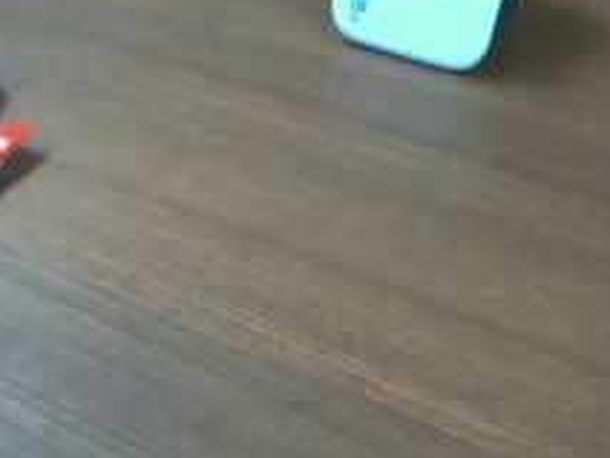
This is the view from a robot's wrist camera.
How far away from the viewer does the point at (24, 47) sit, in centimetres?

~48.4 centimetres

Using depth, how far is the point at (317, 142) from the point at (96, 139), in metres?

~0.103 metres

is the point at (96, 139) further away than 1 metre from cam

No

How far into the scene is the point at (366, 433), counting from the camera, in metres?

~0.311 metres

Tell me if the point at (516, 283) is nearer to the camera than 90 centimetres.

Yes

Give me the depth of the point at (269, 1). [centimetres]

~54.5 centimetres

